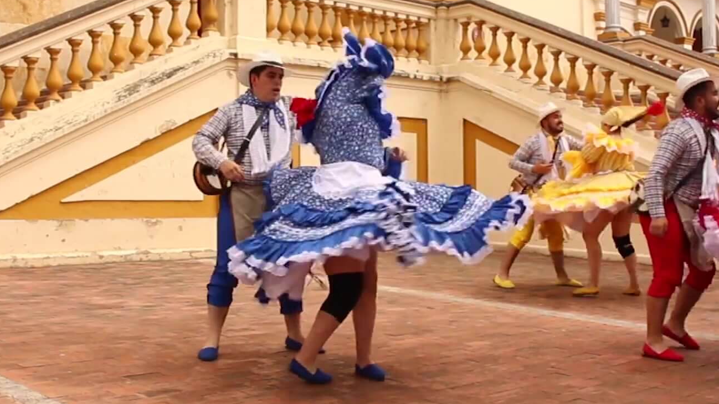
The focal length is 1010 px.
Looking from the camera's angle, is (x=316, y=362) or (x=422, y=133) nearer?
(x=316, y=362)

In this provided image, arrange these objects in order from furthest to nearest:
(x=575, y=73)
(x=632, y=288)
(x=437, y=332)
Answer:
1. (x=575, y=73)
2. (x=632, y=288)
3. (x=437, y=332)

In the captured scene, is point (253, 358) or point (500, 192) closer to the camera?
point (253, 358)

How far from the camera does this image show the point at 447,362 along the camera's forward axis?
6.11 metres

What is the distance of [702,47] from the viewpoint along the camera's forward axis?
23.4 metres

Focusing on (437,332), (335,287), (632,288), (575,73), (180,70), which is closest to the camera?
(335,287)

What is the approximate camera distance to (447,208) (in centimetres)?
514

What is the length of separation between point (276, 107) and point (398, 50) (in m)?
8.58

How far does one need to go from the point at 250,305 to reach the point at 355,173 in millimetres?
3435

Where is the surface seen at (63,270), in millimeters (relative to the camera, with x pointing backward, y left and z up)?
(-10208, 2956, -688)

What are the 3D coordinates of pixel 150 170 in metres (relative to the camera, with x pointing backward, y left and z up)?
(-11.27, 2.32, 0.36)

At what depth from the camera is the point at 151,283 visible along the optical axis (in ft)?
30.9

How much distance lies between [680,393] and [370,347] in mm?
1694

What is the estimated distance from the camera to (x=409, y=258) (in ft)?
16.4

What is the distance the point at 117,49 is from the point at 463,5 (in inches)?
227

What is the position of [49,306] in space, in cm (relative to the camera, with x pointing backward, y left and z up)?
(-787, 239, -80)

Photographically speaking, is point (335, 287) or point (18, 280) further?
point (18, 280)

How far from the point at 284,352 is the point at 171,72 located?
18.9 ft

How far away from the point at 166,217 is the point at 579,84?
21.1ft

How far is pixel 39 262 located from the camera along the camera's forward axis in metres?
10.4

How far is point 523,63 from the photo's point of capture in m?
13.9

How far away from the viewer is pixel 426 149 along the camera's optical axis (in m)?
14.6

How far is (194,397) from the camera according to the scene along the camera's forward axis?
16.8 ft
